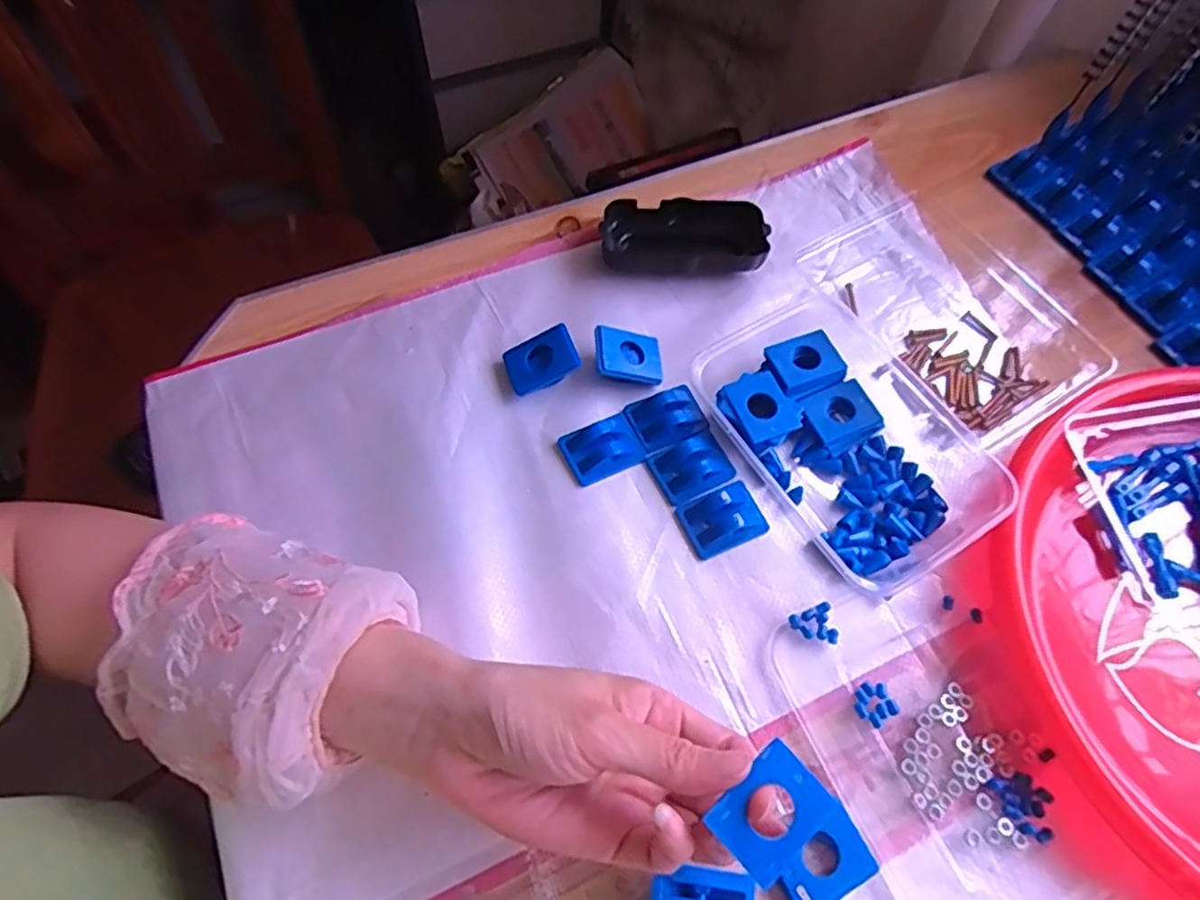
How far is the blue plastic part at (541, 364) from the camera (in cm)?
42.4
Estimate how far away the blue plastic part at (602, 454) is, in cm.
40.1
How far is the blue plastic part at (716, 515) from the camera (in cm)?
38.7
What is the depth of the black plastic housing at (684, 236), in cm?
46.9
